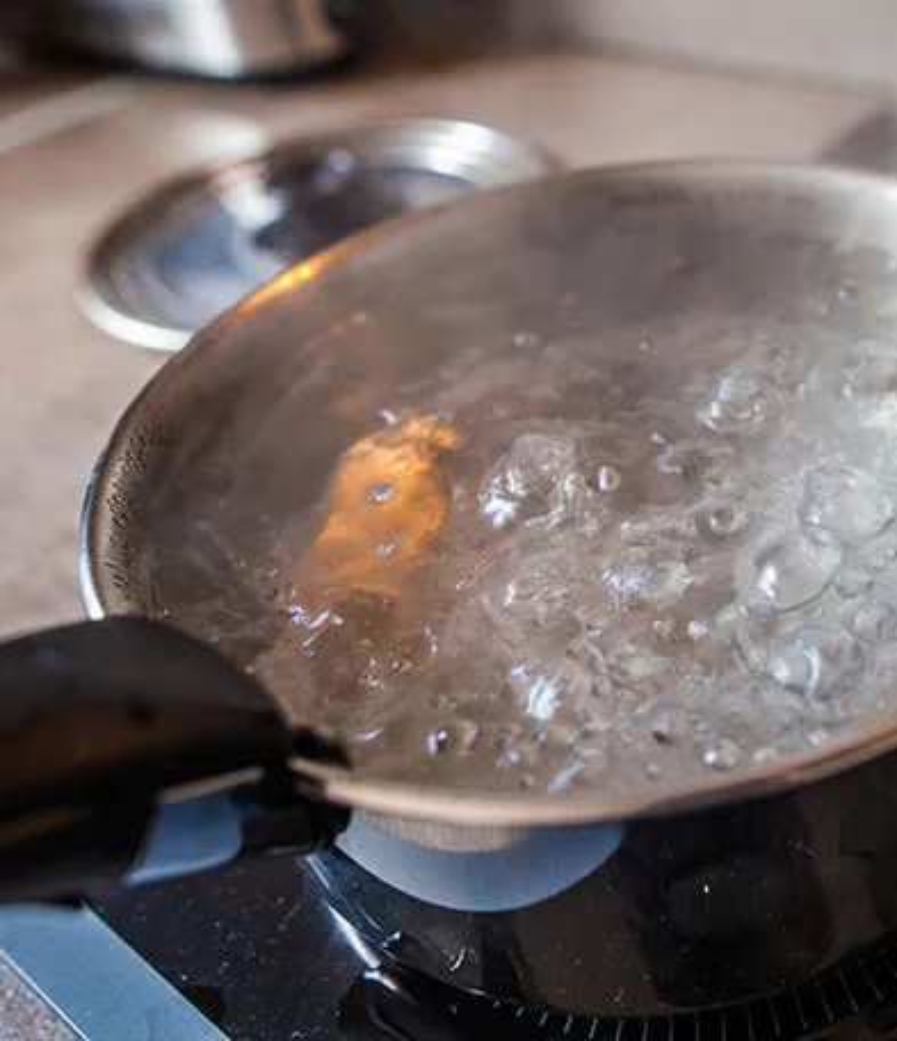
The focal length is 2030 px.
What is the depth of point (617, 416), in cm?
46.1
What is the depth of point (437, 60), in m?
0.76
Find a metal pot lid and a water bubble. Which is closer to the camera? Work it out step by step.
Metal pot lid: at (279, 220), depth ≈ 66.9 cm
Water bubble: at (532, 480), depth ≈ 43.5 cm
Compare the depths: 43.5 < 66.9
Answer: water bubble
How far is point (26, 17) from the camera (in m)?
0.79
